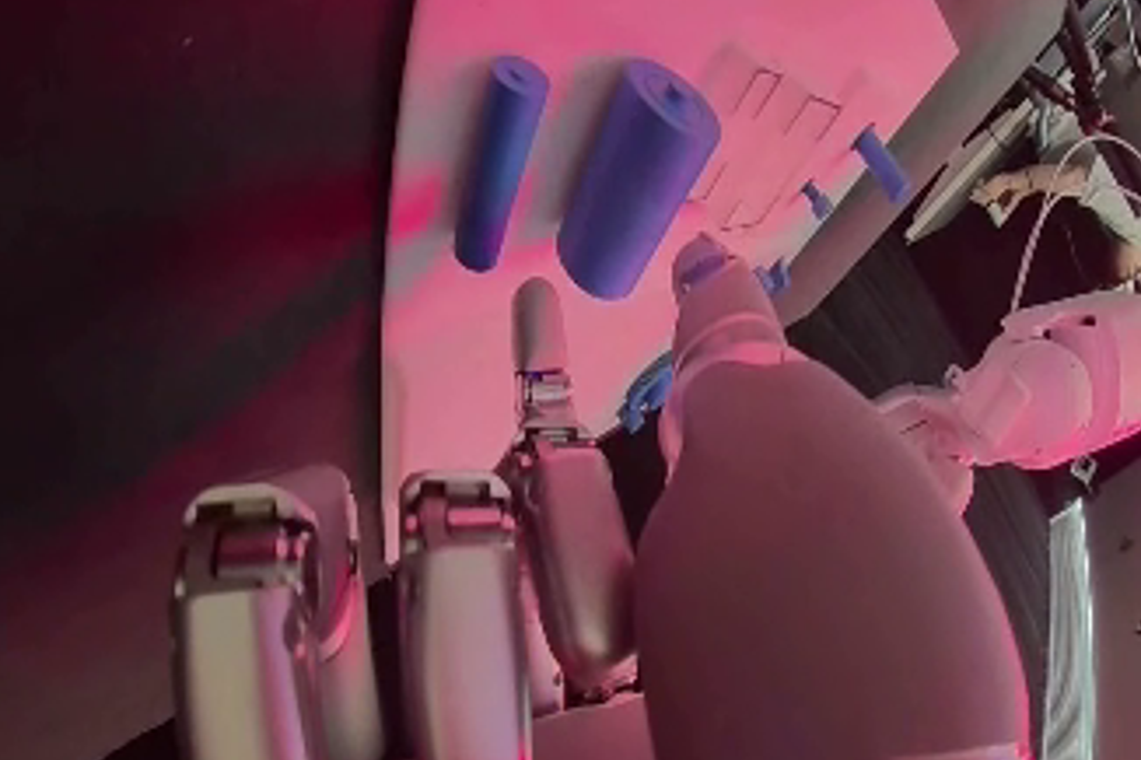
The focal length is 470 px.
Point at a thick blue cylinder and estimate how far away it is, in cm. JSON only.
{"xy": [652, 138], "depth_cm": 11.6}
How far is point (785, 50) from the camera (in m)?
0.156
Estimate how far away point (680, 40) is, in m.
0.125
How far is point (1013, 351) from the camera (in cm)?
33.6
